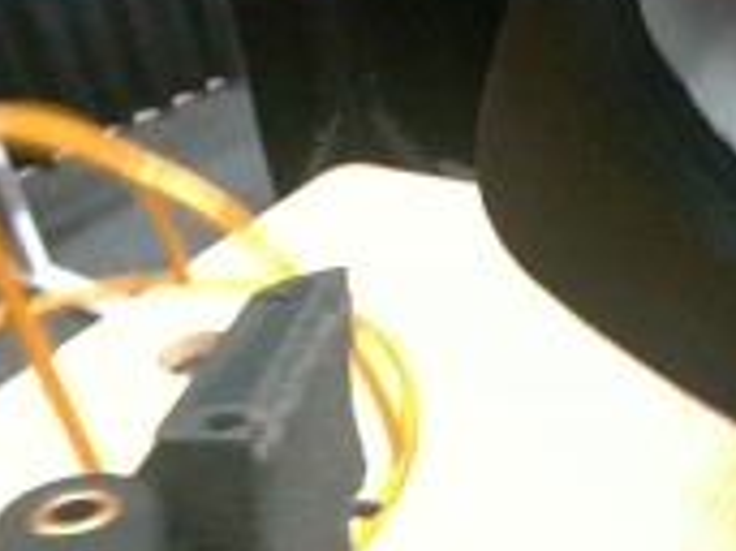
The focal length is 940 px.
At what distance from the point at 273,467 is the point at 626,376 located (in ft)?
1.44

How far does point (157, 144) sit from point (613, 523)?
2.28m

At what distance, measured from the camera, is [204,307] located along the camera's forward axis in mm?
622

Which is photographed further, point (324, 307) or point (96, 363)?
point (96, 363)

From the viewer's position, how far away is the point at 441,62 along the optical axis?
1.71 m

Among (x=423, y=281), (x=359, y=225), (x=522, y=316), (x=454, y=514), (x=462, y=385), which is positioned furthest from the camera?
(x=359, y=225)

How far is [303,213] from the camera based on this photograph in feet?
2.36

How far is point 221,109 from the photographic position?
8.800ft

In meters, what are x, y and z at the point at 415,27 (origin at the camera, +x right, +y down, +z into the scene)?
(0.090, -0.439, 1.686)

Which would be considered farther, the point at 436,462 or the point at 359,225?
the point at 359,225

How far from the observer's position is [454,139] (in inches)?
70.81

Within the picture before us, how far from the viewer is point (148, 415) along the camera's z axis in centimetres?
53.1

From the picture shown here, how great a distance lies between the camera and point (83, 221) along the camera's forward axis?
87.55 inches

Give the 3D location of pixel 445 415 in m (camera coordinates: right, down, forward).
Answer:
(0.042, 0.073, 0.487)

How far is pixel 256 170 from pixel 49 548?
2.27 meters

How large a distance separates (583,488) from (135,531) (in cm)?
38.3

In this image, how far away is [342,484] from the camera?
0.10 metres
